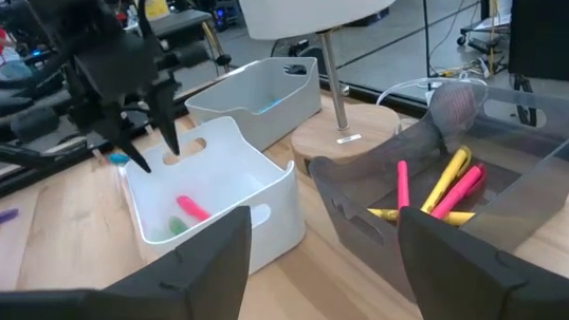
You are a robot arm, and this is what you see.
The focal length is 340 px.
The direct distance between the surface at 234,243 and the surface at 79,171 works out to 677 millimeters.
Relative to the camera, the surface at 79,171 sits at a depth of 648 millimeters.
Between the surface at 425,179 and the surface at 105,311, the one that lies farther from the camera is the surface at 425,179.
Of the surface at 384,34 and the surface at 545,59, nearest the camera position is the surface at 545,59.
